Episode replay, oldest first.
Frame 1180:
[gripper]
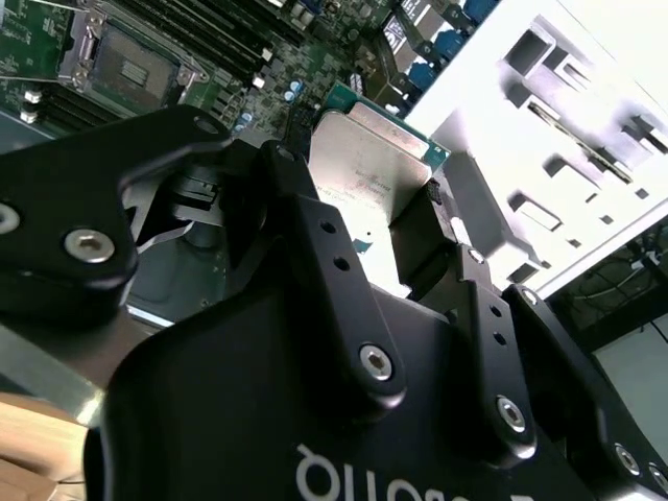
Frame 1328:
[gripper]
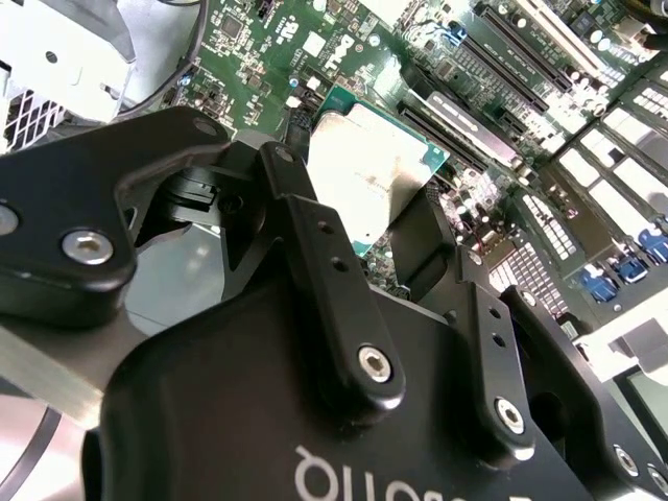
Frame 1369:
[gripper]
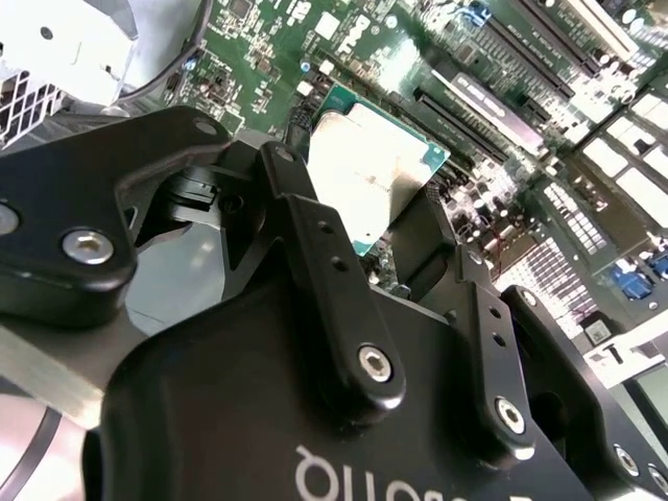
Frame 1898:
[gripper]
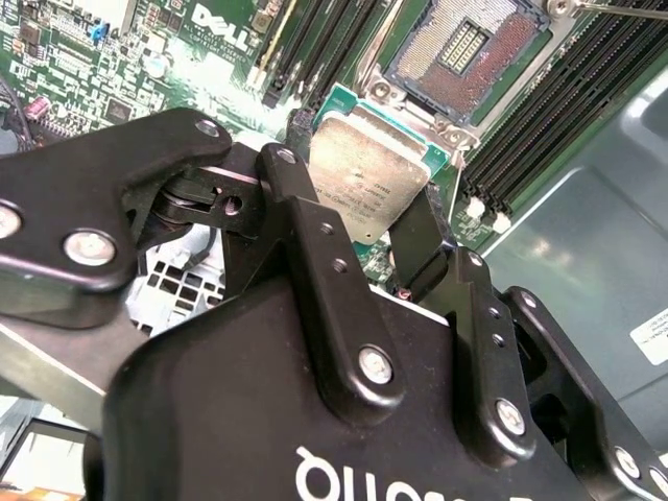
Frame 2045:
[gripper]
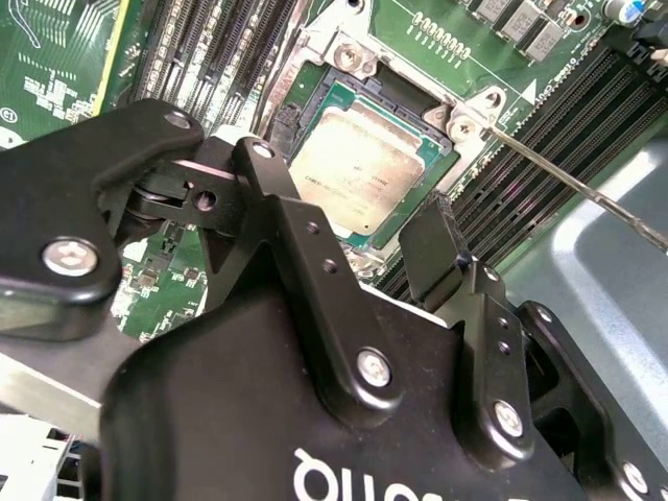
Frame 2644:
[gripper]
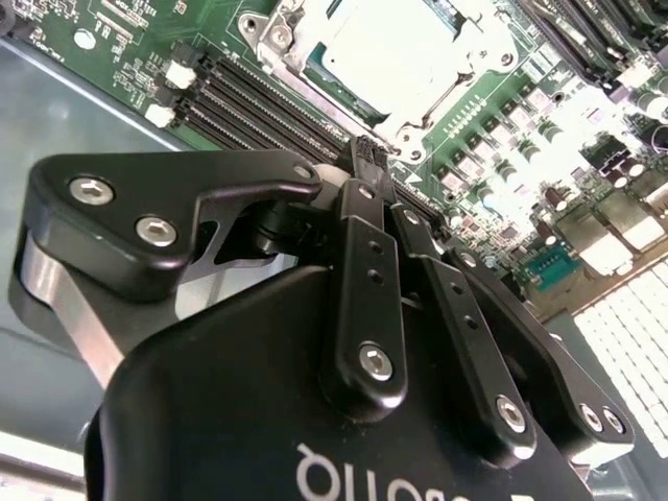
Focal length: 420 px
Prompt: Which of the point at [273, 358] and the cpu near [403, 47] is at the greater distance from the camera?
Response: the cpu near [403, 47]

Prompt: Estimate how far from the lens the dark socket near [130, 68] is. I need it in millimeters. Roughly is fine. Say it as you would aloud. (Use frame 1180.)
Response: three hundred twenty-eight millimetres

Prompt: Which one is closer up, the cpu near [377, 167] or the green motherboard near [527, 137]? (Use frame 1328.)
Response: the cpu

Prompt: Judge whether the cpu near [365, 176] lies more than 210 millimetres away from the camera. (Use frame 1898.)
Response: no

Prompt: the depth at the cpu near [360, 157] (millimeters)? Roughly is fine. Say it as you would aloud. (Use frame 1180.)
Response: one hundred forty-two millimetres

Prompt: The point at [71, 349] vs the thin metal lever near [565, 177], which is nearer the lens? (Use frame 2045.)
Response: the point at [71, 349]

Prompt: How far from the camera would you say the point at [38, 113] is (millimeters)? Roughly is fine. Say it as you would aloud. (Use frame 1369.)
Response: two hundred eighty-five millimetres

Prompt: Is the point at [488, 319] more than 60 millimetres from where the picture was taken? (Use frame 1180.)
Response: yes

